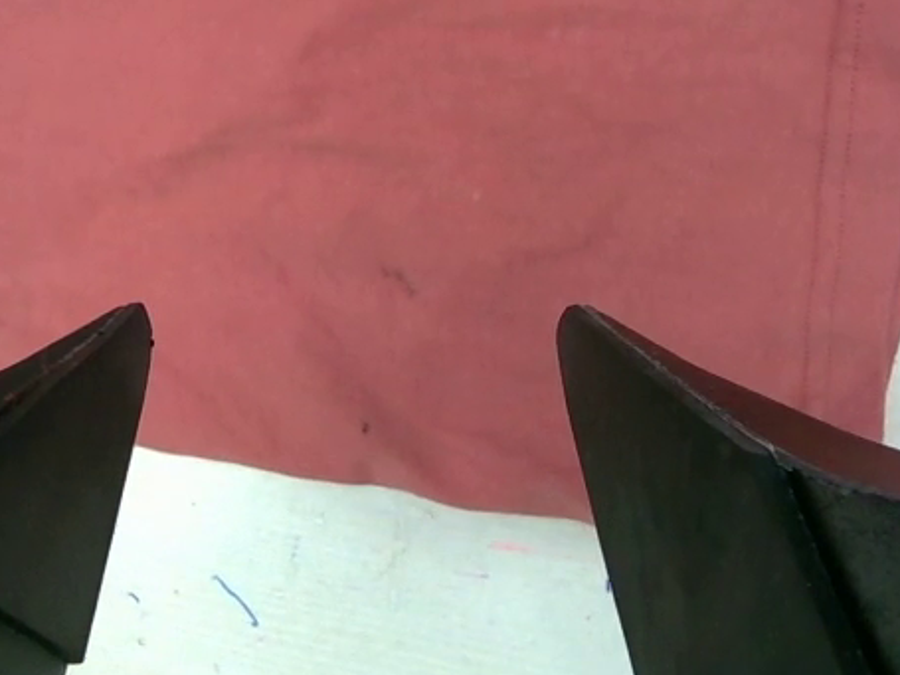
claw tip to the cloth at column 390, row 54 distance: 5.4 inches
